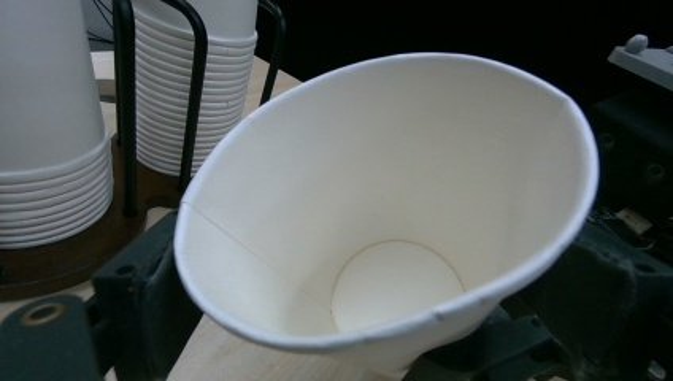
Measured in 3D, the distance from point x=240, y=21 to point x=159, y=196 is 11.9 cm.
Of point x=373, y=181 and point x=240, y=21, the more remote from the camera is point x=240, y=21.
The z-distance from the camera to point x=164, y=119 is 21.1 cm.
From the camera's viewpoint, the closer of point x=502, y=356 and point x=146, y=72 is point x=502, y=356.
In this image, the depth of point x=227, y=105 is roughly 22.4 cm.
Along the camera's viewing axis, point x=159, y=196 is 22.1 cm out.
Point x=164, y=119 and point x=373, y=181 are 16.6 cm apart.
